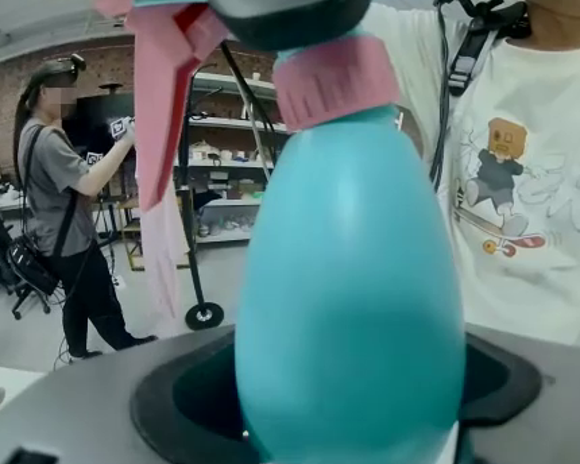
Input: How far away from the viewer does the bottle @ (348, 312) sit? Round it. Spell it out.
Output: five centimetres
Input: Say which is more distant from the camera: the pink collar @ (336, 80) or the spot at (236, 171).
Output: the spot at (236, 171)
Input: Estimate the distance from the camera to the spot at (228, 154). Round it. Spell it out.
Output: two hundred fifty-four centimetres
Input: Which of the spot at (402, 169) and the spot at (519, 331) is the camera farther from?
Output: the spot at (519, 331)
